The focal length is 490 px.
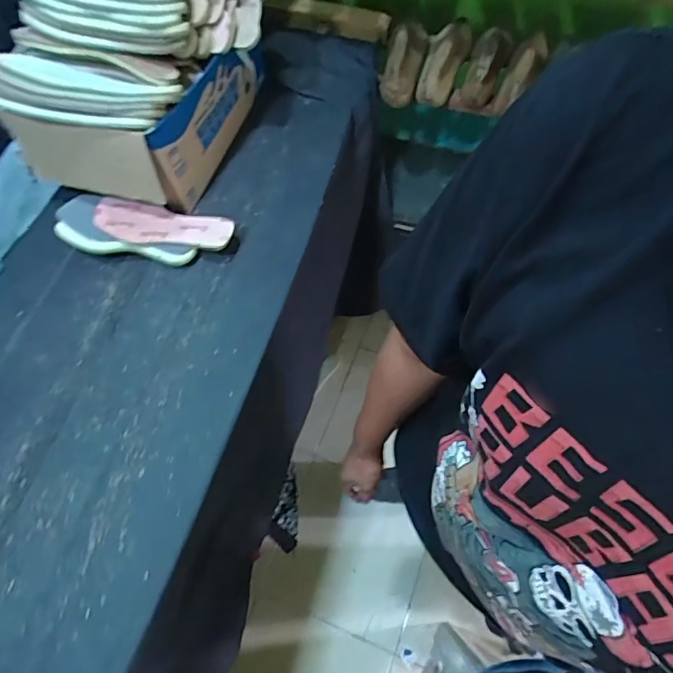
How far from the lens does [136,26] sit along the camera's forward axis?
2.201 feet

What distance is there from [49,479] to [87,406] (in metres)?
0.10

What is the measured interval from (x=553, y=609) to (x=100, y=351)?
667 millimetres

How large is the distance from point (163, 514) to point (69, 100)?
0.57 metres

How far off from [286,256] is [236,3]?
37.3 centimetres

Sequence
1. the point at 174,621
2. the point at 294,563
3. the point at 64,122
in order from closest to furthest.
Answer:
the point at 64,122, the point at 174,621, the point at 294,563

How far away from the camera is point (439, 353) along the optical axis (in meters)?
0.39

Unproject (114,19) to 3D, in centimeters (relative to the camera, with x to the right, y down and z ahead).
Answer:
(-30.8, -43.9, 67.4)

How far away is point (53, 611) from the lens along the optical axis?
59.0 centimetres

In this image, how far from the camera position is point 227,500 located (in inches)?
41.06

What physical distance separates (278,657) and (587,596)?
1254mm

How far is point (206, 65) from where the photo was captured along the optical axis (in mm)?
762

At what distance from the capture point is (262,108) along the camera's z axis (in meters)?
0.90

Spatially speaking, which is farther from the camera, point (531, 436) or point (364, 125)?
point (364, 125)

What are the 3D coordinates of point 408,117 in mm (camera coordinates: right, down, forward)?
(177, -542, 1205)

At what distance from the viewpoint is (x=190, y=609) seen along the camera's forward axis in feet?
3.11

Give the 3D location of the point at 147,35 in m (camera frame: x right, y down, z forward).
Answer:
(-0.264, -0.419, 0.679)

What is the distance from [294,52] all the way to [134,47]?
37.4 cm

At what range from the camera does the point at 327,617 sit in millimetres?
1344

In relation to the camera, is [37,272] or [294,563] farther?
[294,563]

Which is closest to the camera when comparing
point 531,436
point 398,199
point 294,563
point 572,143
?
point 572,143

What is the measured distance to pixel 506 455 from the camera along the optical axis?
291 mm

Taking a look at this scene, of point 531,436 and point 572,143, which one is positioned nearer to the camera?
point 572,143
